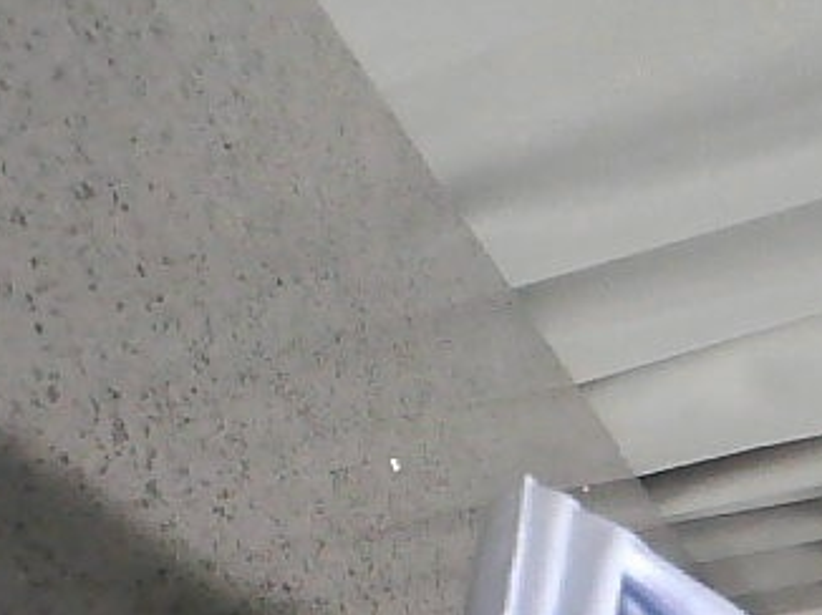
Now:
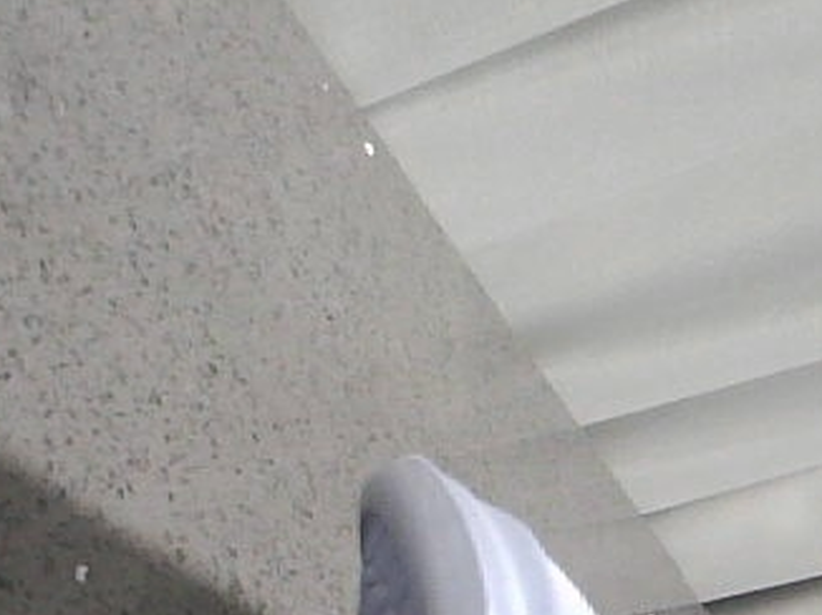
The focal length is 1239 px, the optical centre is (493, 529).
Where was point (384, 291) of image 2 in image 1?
[292, 122]
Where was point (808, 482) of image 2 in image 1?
[746, 351]
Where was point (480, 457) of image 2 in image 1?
[401, 312]
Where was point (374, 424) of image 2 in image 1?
[281, 267]
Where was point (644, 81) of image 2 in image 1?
out of view
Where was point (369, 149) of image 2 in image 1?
out of view
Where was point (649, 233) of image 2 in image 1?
[582, 72]
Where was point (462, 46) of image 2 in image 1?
out of view
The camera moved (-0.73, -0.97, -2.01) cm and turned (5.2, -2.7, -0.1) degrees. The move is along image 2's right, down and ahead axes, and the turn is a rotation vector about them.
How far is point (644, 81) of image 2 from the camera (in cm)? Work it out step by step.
Match in image 1: out of view, so can't triangulate
Depth: about 43.5 cm
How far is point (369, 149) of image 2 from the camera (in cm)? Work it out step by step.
Match in image 1: out of view, so can't triangulate
Depth: about 43.5 cm
